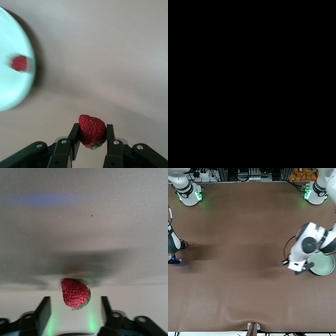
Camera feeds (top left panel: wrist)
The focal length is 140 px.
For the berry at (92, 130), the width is 2.7 centimeters.
